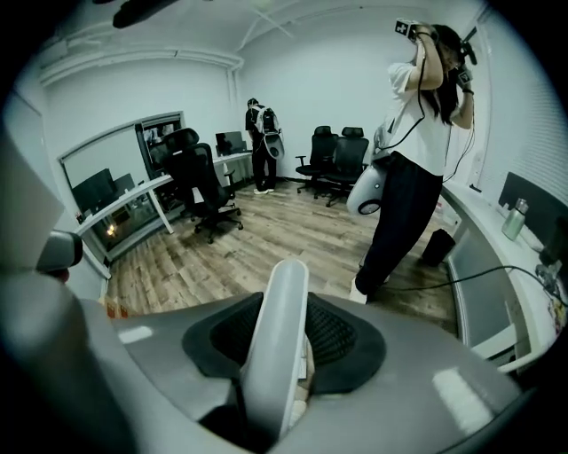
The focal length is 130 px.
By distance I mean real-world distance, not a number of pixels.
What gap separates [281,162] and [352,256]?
8.313 feet

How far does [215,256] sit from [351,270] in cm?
127.6

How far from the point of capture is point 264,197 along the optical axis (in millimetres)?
2351

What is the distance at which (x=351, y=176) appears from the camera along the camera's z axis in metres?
1.749

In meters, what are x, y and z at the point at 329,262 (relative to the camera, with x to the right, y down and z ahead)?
(0.399, 0.312, 1.097)

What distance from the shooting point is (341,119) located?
175.2 cm

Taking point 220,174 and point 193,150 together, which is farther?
point 220,174

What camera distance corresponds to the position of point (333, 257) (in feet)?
3.743

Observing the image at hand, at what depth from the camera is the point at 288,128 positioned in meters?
2.318

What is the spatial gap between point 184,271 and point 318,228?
4.868 ft

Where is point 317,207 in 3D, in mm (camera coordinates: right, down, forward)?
(497, -289, 1912)

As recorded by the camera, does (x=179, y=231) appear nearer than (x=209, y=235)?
No

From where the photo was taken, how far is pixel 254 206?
6.904 ft

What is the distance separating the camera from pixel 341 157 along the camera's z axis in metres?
1.935

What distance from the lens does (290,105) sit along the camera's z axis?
6.672ft

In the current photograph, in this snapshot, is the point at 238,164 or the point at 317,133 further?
the point at 238,164

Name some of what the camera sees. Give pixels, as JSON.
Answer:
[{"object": "dustpan handle", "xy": [277, 355]}]

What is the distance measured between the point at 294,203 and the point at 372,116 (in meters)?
1.867
